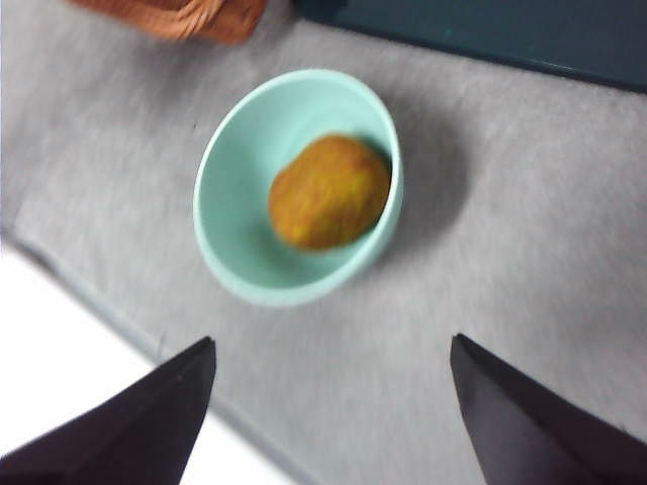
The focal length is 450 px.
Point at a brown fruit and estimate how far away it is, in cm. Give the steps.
Position in the image: (329, 196)
Edges: (283, 239), (374, 152)
Apparent size = √((374 − 283)² + (239 − 152)²) = 126 px
Real size ≈ 6.8 cm
Distance from the camera = focal length × real size ÷ apparent size = 450 × 6.8 ÷ 126 = 24.3 cm
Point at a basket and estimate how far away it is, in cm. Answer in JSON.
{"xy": [223, 20], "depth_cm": 30.1}
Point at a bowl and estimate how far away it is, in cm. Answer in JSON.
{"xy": [297, 106], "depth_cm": 26.7}
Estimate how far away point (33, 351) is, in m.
0.375
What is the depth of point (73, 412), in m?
0.343
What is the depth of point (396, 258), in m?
0.259
